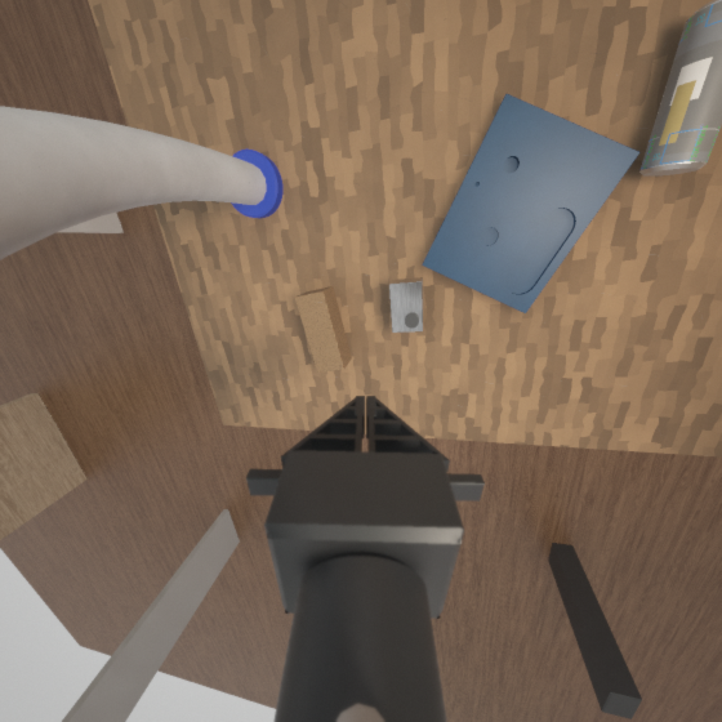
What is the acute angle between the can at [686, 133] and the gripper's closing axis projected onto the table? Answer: 89 degrees.
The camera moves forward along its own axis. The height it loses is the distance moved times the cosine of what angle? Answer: 26 degrees.
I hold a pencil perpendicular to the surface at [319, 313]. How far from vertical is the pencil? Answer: 0 degrees.
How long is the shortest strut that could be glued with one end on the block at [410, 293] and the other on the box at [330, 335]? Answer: 0.092 meters.
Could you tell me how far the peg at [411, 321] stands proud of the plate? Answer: 0.012 meters.
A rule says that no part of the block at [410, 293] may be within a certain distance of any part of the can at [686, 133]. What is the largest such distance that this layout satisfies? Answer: 0.269 meters.
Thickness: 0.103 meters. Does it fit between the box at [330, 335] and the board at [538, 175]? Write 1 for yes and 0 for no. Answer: 1
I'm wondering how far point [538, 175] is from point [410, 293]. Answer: 0.206 meters.
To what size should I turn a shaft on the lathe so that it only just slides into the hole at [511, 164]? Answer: 0.018 meters.
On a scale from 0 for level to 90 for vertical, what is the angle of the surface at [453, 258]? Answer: 0 degrees.
